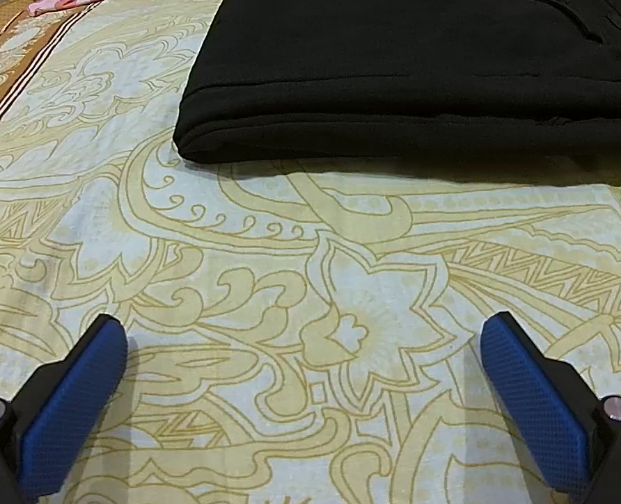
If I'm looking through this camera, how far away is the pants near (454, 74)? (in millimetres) Approx. 169 millimetres.
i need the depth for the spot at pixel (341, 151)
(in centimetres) Approx. 16.2 centimetres.
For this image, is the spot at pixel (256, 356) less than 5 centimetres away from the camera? No.
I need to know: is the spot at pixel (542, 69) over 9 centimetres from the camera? Yes.
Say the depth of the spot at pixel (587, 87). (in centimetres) Approx. 16.1 centimetres.
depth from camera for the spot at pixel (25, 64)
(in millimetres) Approx. 252 millimetres.
